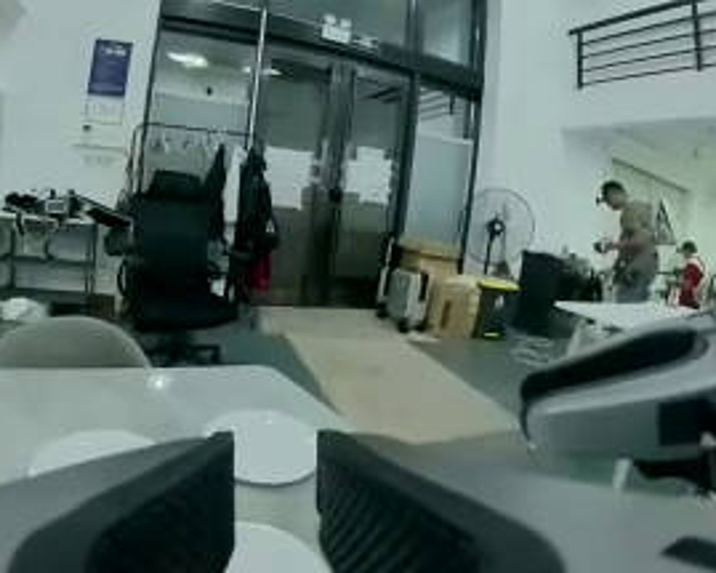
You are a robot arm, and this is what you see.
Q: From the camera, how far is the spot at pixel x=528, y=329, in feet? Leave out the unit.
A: 13.3
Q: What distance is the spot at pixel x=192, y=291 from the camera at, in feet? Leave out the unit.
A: 7.1
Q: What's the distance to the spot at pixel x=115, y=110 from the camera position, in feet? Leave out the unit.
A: 8.0
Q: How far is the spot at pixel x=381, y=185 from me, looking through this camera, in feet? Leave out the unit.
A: 12.8
